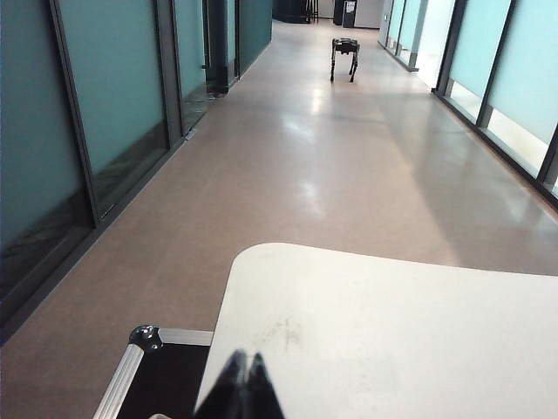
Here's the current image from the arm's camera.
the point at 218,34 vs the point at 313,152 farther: the point at 218,34
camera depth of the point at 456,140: 316 centimeters
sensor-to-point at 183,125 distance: 278 centimeters
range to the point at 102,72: 170 centimeters
